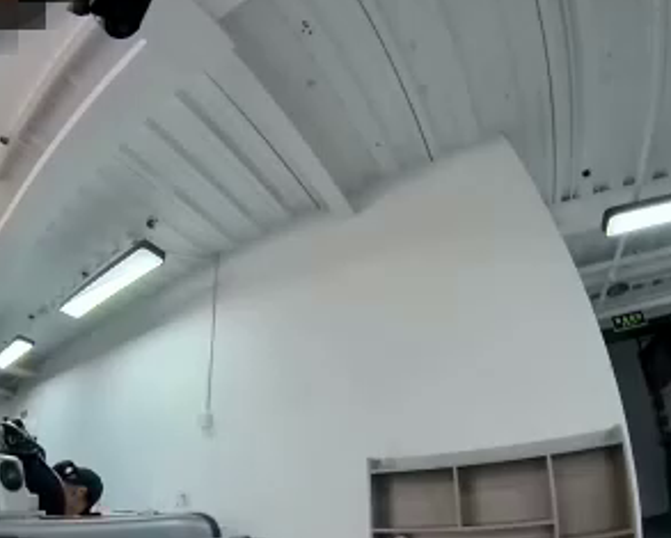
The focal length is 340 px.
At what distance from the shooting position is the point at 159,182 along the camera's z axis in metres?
1.983

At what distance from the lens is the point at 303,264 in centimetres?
209.6

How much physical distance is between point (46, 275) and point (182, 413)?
175.9 centimetres

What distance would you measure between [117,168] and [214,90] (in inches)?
29.16

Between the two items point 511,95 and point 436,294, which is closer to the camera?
point 436,294

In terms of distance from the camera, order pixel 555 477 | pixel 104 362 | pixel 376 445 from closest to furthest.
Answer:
pixel 555 477 < pixel 376 445 < pixel 104 362

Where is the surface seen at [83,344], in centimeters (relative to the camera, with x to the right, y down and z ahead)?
(-265.0, 66.6, 299.5)

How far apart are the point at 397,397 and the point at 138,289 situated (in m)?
2.394

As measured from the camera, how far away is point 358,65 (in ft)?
5.408

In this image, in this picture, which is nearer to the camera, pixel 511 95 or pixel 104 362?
pixel 511 95

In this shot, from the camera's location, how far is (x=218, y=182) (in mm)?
2091

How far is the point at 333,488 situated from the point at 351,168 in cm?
174.6

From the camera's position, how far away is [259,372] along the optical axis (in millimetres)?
1794

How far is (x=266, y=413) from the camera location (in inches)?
64.10

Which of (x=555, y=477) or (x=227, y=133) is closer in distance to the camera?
(x=555, y=477)

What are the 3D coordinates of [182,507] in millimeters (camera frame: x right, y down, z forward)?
(-844, 1316, 1490)

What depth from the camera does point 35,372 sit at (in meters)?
3.406

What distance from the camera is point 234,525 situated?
4.342ft

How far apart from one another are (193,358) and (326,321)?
3.226 feet

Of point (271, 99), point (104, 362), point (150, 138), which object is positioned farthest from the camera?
point (104, 362)

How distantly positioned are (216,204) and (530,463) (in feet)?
7.110

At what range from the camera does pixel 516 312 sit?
1.421 meters

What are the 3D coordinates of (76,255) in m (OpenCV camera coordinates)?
(-1.935, -0.218, 2.240)
